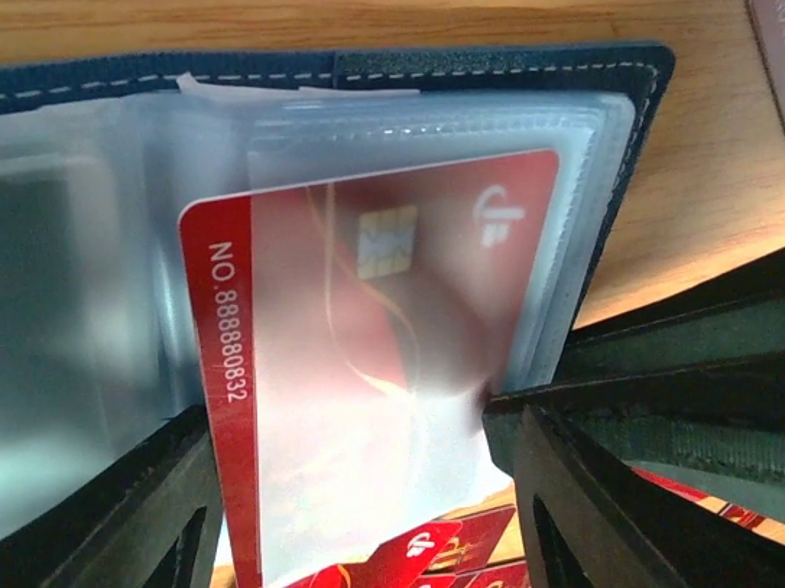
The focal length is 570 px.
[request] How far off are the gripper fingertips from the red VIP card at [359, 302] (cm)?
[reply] About 2.8 centimetres from the red VIP card at [359, 302].
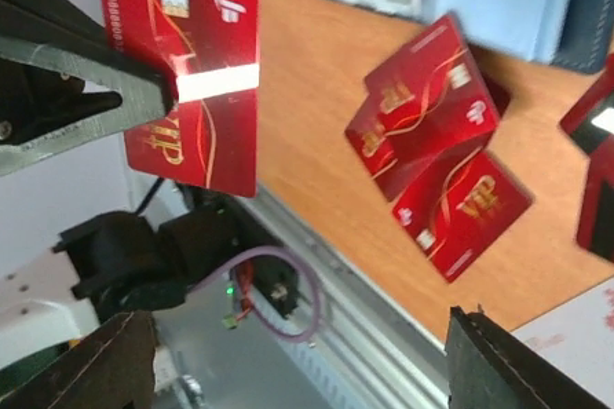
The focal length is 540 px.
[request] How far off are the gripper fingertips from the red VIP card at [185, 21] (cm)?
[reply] About 11.0 centimetres from the red VIP card at [185, 21].
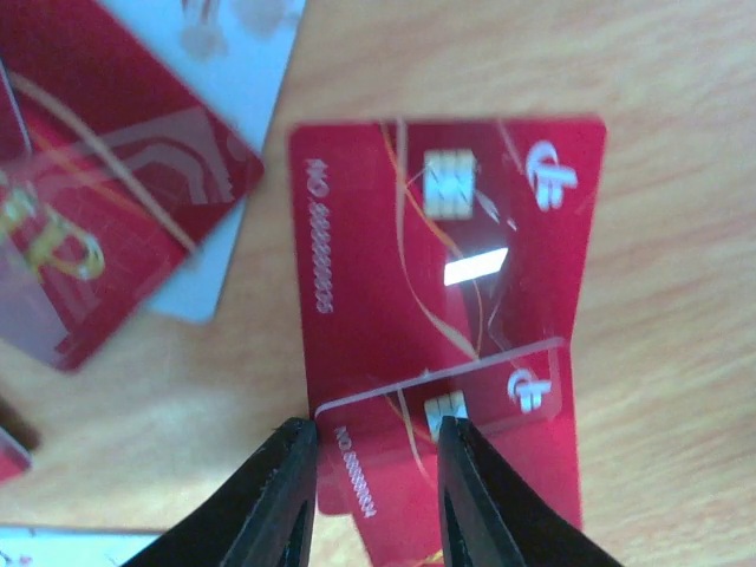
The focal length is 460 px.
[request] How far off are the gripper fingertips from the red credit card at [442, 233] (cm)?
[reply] About 4.6 centimetres from the red credit card at [442, 233].
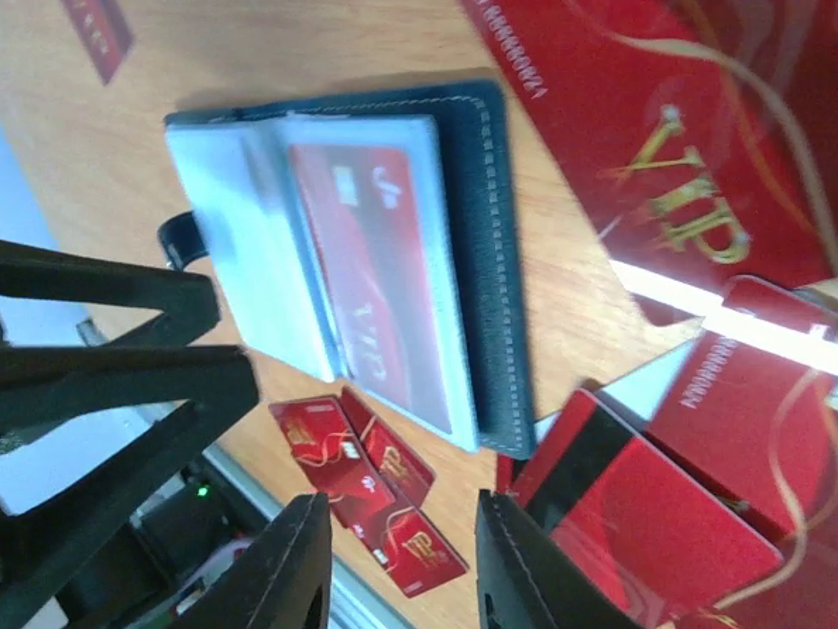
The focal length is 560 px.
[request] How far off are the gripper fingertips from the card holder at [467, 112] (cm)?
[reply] About 8.5 centimetres from the card holder at [467, 112].
